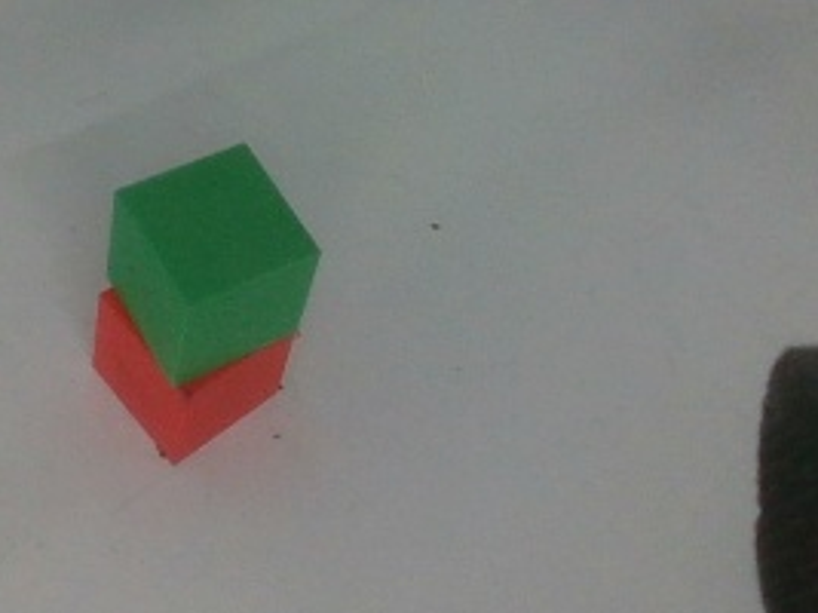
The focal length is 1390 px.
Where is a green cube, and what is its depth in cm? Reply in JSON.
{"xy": [212, 249], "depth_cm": 43.7}
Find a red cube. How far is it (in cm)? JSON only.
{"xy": [185, 412], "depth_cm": 47.5}
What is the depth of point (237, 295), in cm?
43.5
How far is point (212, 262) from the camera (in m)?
0.43
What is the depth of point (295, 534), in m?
0.49
